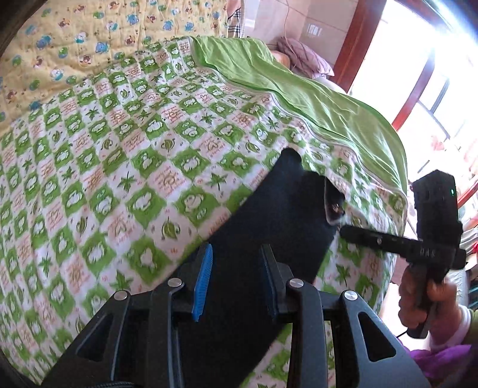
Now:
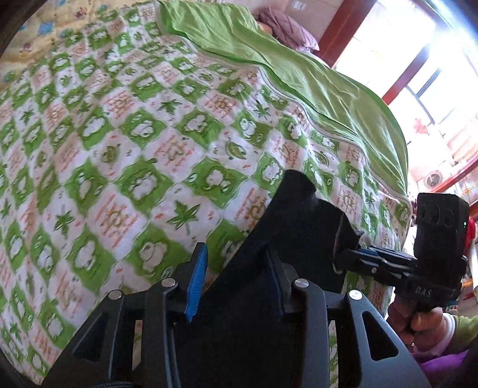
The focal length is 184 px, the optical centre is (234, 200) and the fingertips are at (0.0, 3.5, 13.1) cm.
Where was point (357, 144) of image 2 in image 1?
[349, 146]
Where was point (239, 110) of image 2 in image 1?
[255, 123]
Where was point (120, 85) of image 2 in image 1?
[171, 102]
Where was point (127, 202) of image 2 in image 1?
[178, 171]
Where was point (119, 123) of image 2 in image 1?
[173, 126]
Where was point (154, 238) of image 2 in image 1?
[195, 192]
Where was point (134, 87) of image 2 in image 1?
[181, 104]
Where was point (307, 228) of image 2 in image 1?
[297, 201]
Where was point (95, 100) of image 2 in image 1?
[152, 110]
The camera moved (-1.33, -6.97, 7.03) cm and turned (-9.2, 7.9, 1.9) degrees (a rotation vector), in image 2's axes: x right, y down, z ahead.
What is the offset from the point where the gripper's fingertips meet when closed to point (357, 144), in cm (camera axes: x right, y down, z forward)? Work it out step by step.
In image 1: (349, 146)
Lens distortion: large, but it has little effect on this depth
With the camera's turn undone = (349, 146) rotated by (9.2, -7.9, -1.9) degrees = (320, 114)
Disparity in x = 320 - 357 = -37 px
Pixels from centre = 320 - 234 = 86 px
Depth = (focal length * move right - pixels from centre * move ahead) / disparity = (184 * (-1.33) - 86 * 7.03) / (-37) = (-244.72 - 604.58) / (-37) = -849.3 / (-37) = 23.0 cm
Right of the camera ~ 19.2 cm
Down from the camera ~ -8.8 cm
From the fingertips = (right, down, depth) - fingertips = (19.2, -8.8, 23.0) - (0.0, 3.5, 13.1) = (19.2, -12.3, 9.9) cm
Between the fingers? no
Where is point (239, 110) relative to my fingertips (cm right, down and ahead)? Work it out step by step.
In image 1: (255, 123)
Lens distortion: small
With the camera's turn undone = (255, 123) rotated by (9.2, -7.9, -1.9) degrees = (227, 86)
Disparity in y = 86 - 110 = -24 px
Pixels from centre = 86 - 200 = -114 px
Depth = (focal length * move down - pixels from centre * move ahead) / disparity = (184 * (-6.97) - (-114) * 7.03) / (-24) = (-1282.48 - (-801.42)) / (-24) = -481.06 / (-24) = 20.0 cm
Right of the camera ~ 0.5 cm
Down from the camera ~ -10.8 cm
From the fingertips = (right, down, depth) - fingertips = (0.5, -10.8, 20.0) - (0.0, 3.5, 13.1) = (0.5, -14.3, 6.9) cm
Between the fingers? no
